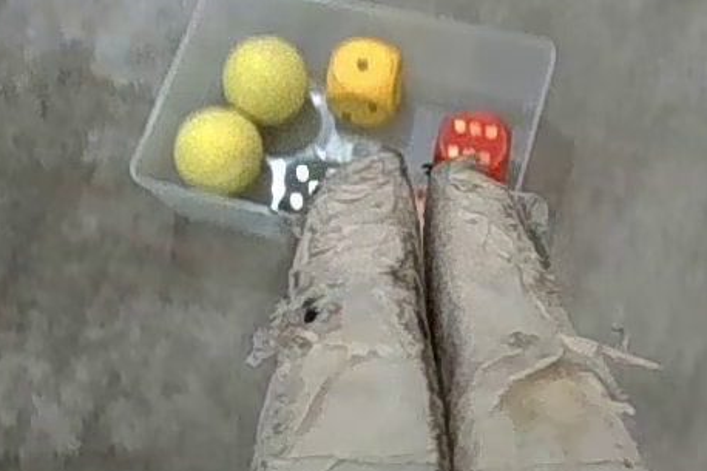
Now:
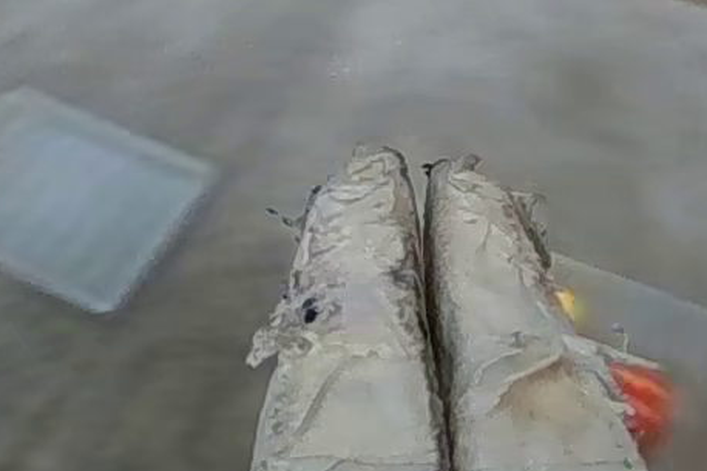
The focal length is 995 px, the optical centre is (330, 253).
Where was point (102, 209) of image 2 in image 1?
out of view
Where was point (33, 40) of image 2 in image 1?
out of view
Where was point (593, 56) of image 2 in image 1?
out of view
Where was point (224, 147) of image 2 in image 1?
out of view
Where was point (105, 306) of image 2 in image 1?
out of view
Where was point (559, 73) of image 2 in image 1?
out of view
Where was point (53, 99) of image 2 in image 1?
out of view
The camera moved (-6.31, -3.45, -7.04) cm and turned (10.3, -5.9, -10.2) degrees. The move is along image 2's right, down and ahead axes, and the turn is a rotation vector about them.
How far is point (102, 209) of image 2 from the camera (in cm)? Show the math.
In image 1: out of view, so can't triangulate
Depth by eye ≈ 97.8 cm
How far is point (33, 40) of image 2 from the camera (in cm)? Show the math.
In image 1: out of view, so can't triangulate
Depth by eye ≈ 112.8 cm
